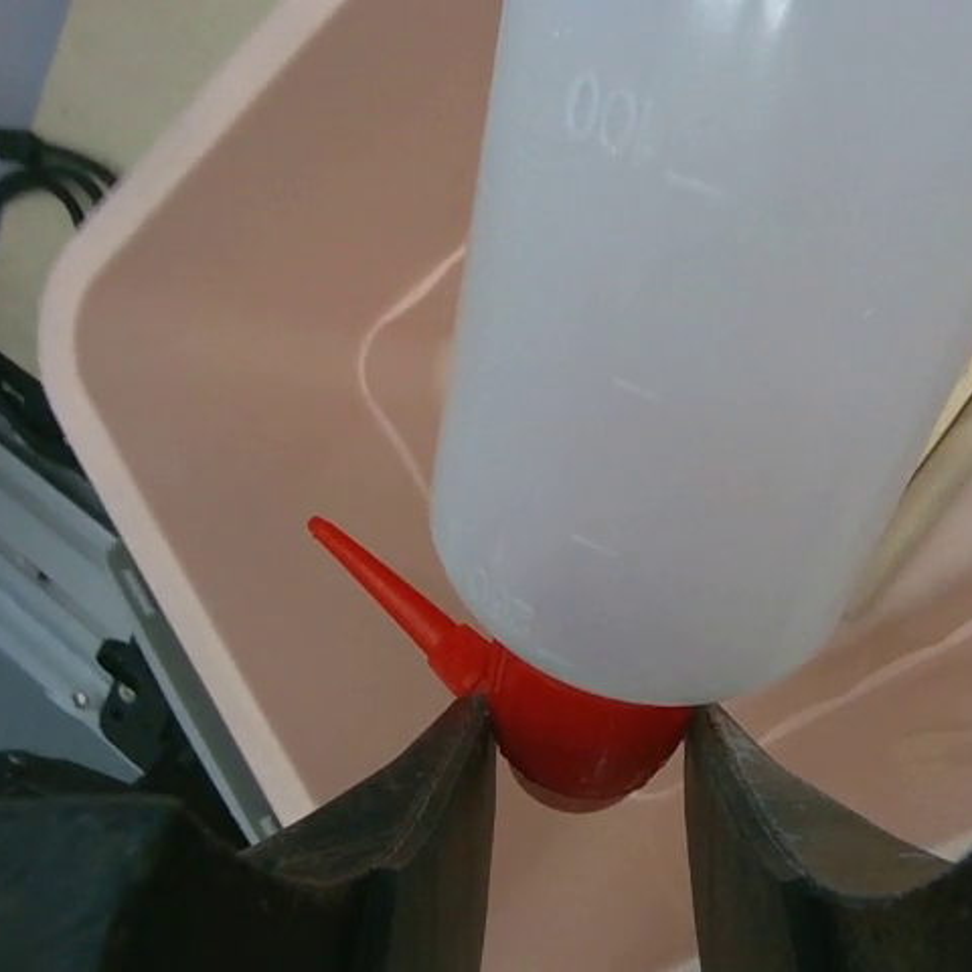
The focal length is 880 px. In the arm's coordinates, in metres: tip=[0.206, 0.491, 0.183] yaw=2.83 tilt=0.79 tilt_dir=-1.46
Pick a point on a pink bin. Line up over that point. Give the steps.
Pink bin: pixel (148, 507)
Spot straight below the gripper: (593, 713)
Offset right in the picture ≈ -0.119 m
Offset up in the picture ≈ 0.032 m
Picture right, in the arm's axes = (cos(yaw), sin(yaw)) = (cos(2.83), sin(2.83)) = (-0.952, 0.307)
Picture up, in the arm's axes = (-sin(yaw), cos(yaw)) = (-0.307, -0.952)
Move = offset right × picture right + offset up × picture up = -0.119 × (-0.952, 0.307) + 0.032 × (-0.307, -0.952) = (0.103, -0.067) m
Target = tip + move = (0.206, 0.491) + (0.103, -0.067) = (0.309, 0.424) m
Length of the move = √(0.103² + (-0.067)²) = 0.123 m
Lined up already (within 0.02 m)? 0.123 ≥ 0.02, so no
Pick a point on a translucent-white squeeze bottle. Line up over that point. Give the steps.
Translucent-white squeeze bottle: pixel (746, 345)
Spot straight below the gripper: (593, 713)
Offset right in the picture ≈ 0.037 m
Offset up in the picture ≈ 0.052 m
Picture right, in the arm's axes = (cos(yaw), sin(yaw)) = (cos(2.83), sin(2.83)) = (-0.952, 0.307)
Picture up, in the arm's axes = (-sin(yaw), cos(yaw)) = (-0.307, -0.952)
Move = offset right × picture right + offset up × picture up = 0.037 × (-0.952, 0.307) + 0.052 × (-0.307, -0.952) = (-0.051, -0.038) m
Target = tip + move = (0.206, 0.491) + (-0.051, -0.038) = (0.155, 0.453) m
Length of the move = √((-0.051)² + (-0.038)²) = 0.064 m
Lined up already (within 0.02 m)? 0.064 ≥ 0.02, so no
